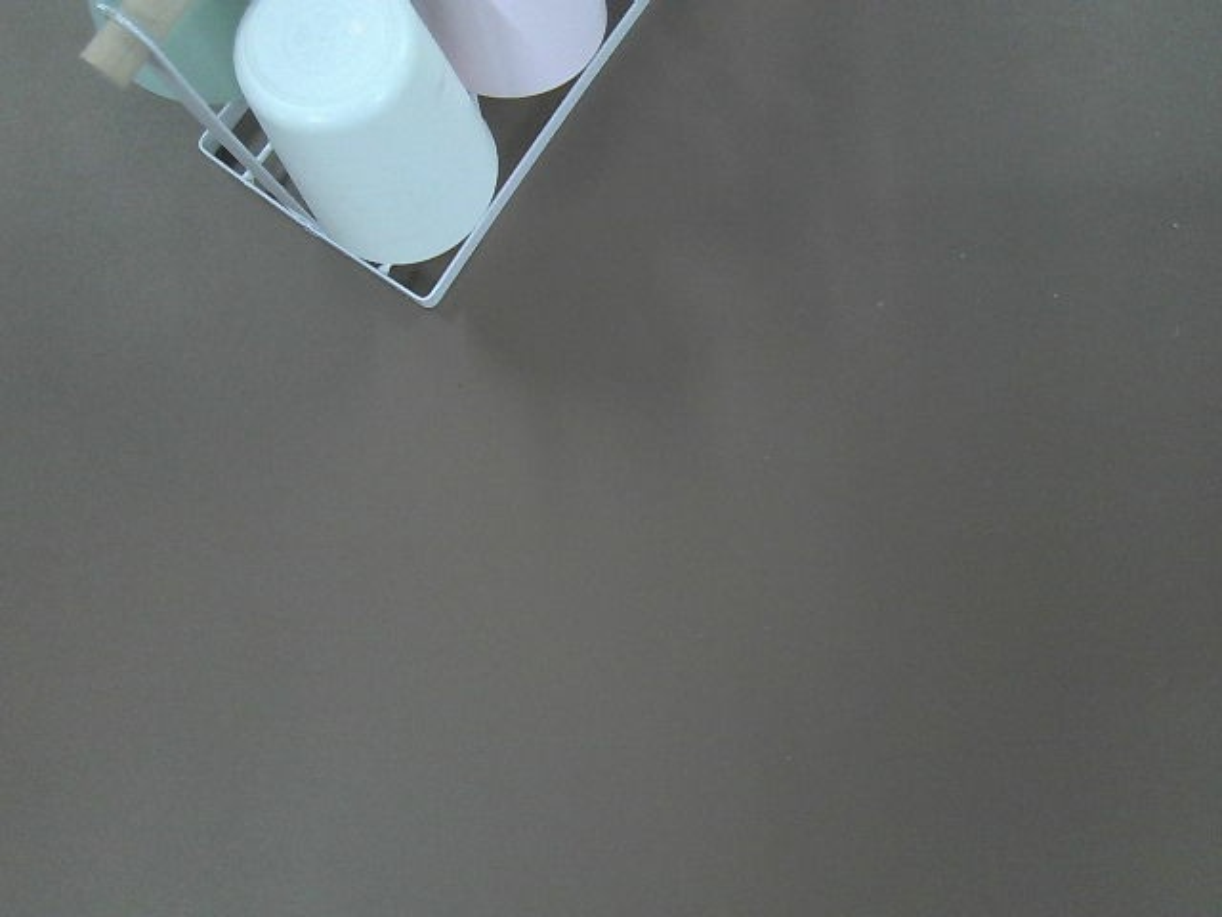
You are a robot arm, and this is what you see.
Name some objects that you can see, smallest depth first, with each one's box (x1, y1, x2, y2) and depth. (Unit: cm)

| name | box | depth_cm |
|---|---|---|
| white plastic cup | [235, 0, 498, 264] | 26.7 |
| white wire rack | [97, 0, 651, 308] | 31.4 |
| white plastic cup | [414, 0, 607, 97] | 32.1 |

